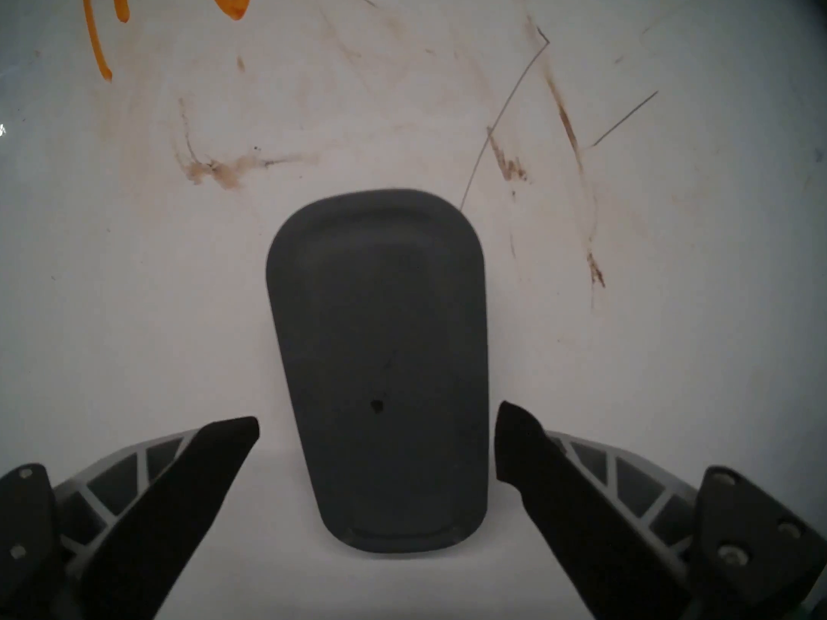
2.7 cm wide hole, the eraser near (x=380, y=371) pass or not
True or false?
false

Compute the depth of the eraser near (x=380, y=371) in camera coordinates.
0.104 m

